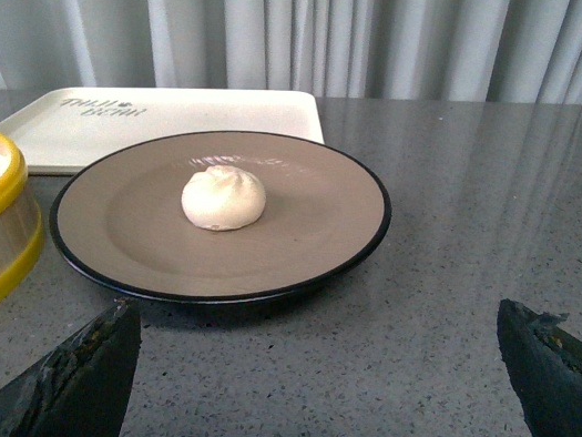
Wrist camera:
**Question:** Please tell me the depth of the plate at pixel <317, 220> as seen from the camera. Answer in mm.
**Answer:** approximately 316 mm

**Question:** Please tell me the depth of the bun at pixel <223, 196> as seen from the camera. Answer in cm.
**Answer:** approximately 29.1 cm

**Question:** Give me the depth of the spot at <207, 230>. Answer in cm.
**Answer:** approximately 31.2 cm

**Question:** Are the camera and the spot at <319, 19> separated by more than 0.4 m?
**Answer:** yes

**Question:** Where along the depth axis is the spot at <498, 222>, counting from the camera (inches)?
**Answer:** approximately 14.8 in

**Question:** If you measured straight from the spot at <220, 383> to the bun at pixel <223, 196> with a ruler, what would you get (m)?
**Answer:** approximately 0.119 m

